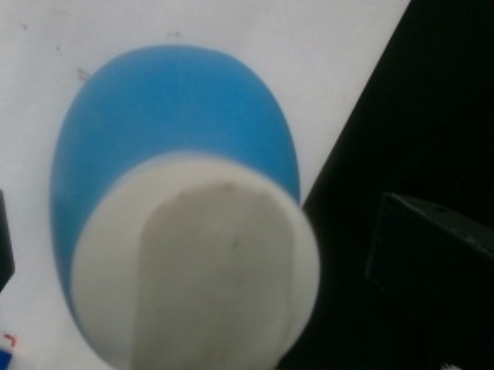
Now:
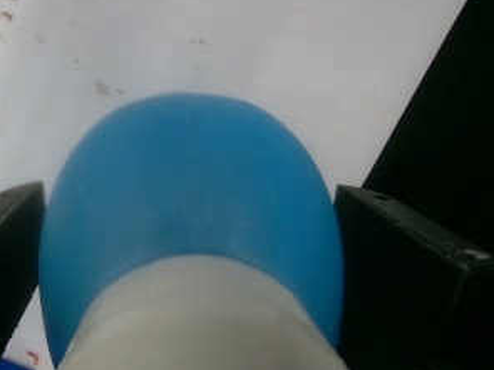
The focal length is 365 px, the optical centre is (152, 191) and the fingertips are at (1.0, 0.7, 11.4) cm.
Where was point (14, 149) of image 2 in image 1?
out of view
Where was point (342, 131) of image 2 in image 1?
[303, 120]
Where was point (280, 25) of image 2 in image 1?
[248, 22]
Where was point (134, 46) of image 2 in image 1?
[114, 35]
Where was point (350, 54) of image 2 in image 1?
[310, 50]
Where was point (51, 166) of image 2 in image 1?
[32, 148]
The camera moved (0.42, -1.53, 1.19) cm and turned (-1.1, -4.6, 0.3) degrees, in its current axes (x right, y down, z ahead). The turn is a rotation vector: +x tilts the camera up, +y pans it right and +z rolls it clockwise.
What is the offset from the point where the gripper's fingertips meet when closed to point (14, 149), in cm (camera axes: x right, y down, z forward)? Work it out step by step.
Match in image 1: out of view, so can't triangulate
Depth ≈ 21.9 cm
Right of the camera = (x − centre x) × depth / focal length = (14 − 152) × 21.9 / 365 = -8.3 cm
Down from the camera = (y − centre y) × depth / focal length = (149 − 191) × 21.9 / 365 = -2.5 cm
Offset = (right, down, depth) − fingertips = (-8.3, -2.5, 21.9) − (1.0, 0.7, 11.4) = (-9.3, -3.2, 10.5) cm
Between the fingers? no
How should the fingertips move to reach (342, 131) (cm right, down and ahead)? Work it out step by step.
Match in image 1: (303, 120)
Lens distortion: small
Corrected for the turn = (303, 120) rotated by (1.1, 4.6, -0.3) degrees = (339, 109)
Shift in y = 109 − 131 = -22 px
Pixels from centre = 109 − 191 = -82 px
Depth = (focal length × move down − pixels from centre × move ahead) / shift = (365 × (-1.53) − (-82) × 1.19) / (-22) = (-558.45 − (-97.58)) / (-22) = -460.87 / (-22) = 20.9 cm
Right of the camera = (x − centre x) × depth / focal length = (342 − 152) × 20.9 / 365 = 10.9 cm
Down from the camera = (y − centre y) × depth / focal length = (131 − 191) × 20.9 / 365 = -3.4 cm
Offset = (right, down, depth) − fingertips = (10.9, -3.4, 20.9) − (1.0, 0.7, 11.4) = (9.9, -4.1, 9.5) cm
Between the fingers? no
